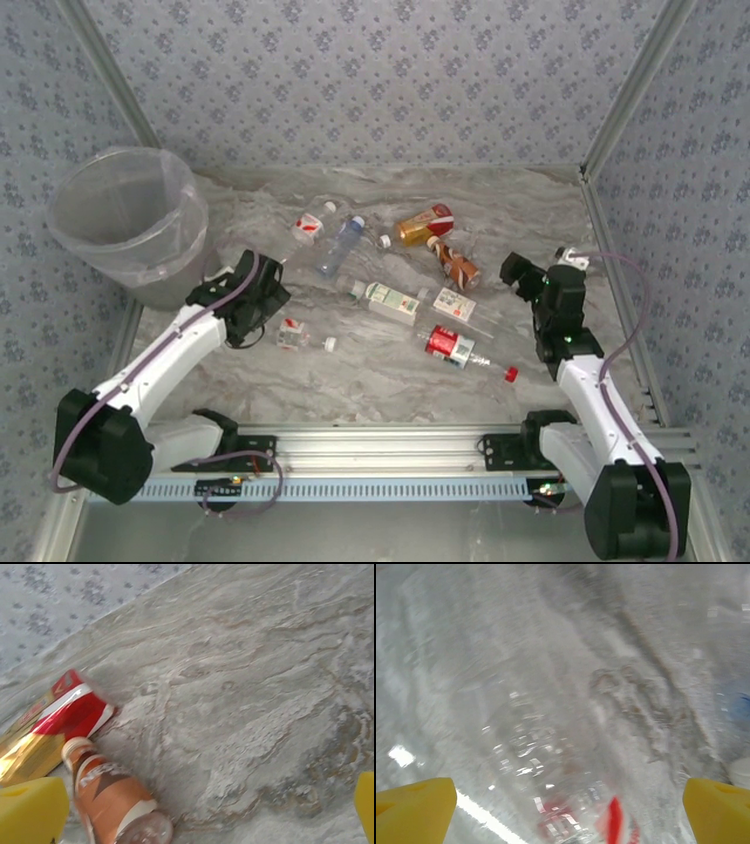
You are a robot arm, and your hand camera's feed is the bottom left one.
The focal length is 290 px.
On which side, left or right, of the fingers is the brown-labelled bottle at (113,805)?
left

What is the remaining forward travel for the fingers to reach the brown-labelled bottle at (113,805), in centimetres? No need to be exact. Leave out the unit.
9

